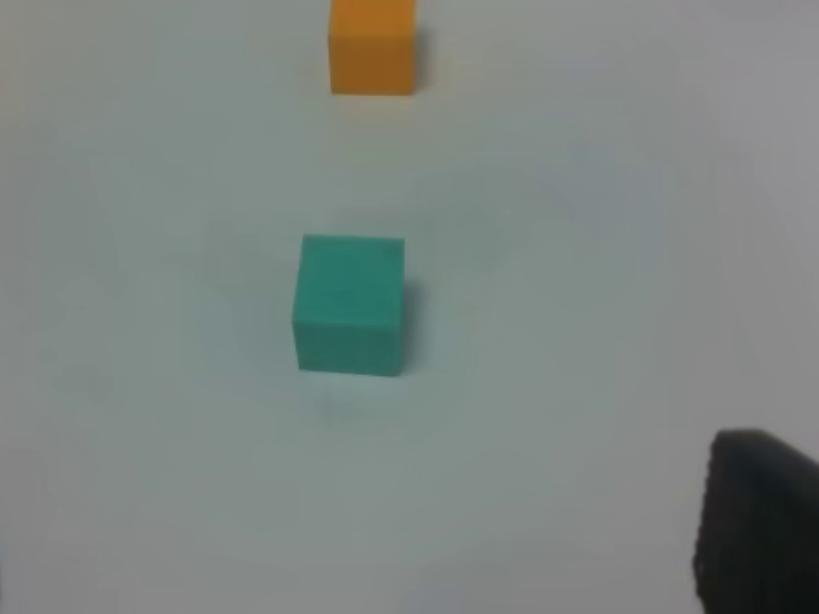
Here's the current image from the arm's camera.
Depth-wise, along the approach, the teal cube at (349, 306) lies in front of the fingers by 0.234 metres.
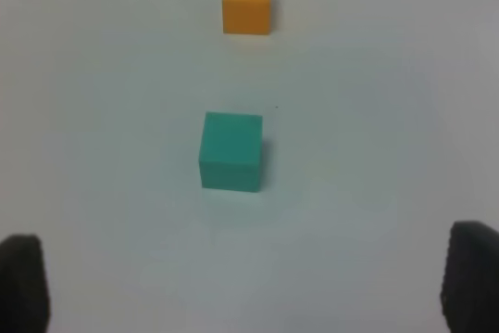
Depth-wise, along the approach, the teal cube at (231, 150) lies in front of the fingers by 0.235 metres.
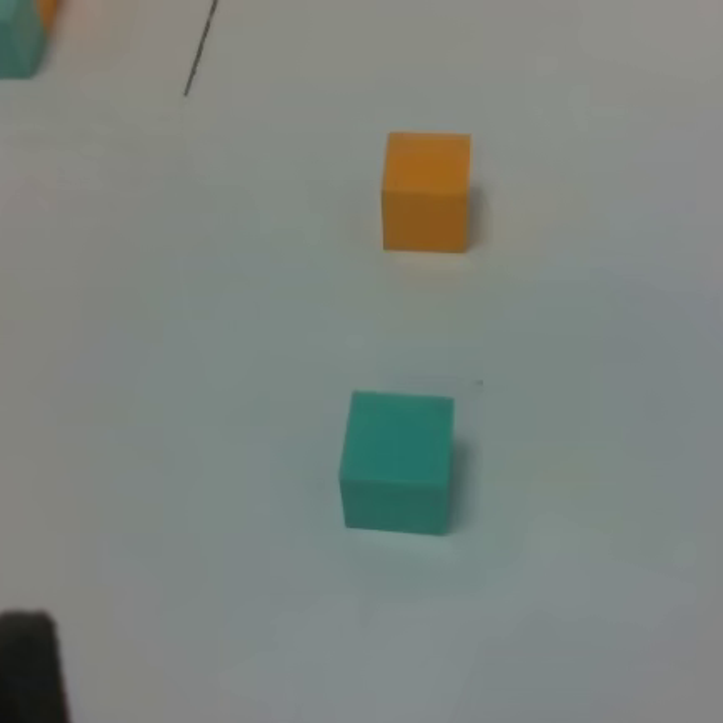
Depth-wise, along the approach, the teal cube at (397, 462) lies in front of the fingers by 0.235 metres.
